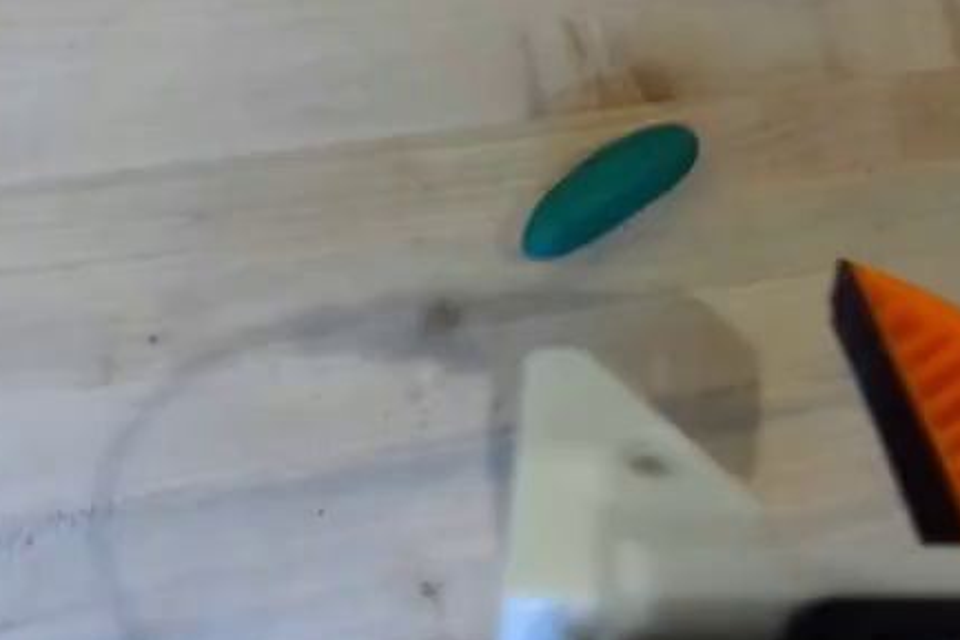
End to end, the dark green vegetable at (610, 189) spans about 9.2 cm.
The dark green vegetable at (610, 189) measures 3.2 cm across.
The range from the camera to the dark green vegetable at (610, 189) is 35.2 cm.
